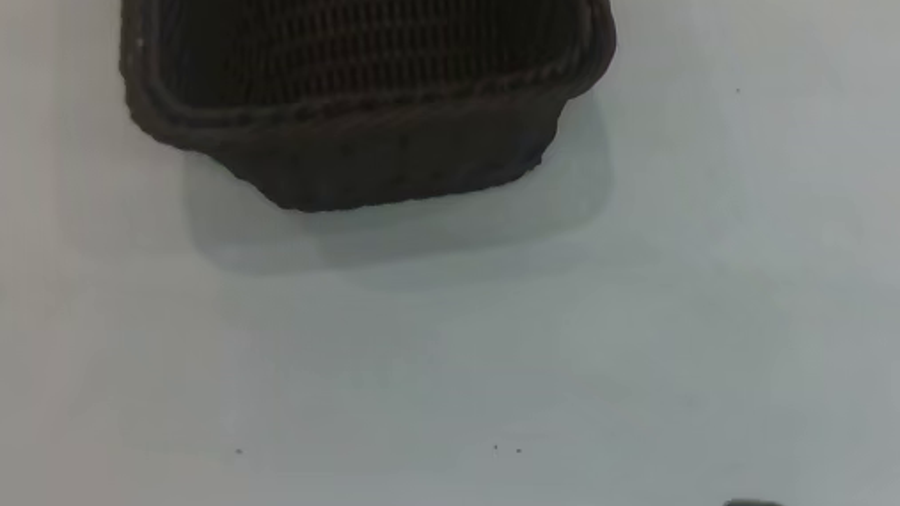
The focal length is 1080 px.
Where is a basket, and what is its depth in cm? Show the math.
Pixel: (375, 103)
Endpoints: (121, 43), (615, 43)
Span in the image = 615 - 121 = 494 px
Real span: about 20.1 cm
Distance = focal length * real span / span in the image = 1080 * 20.1 / 494 = 43.9 cm
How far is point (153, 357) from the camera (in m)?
0.48
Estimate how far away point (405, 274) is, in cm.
50.5
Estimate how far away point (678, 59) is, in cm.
57.9
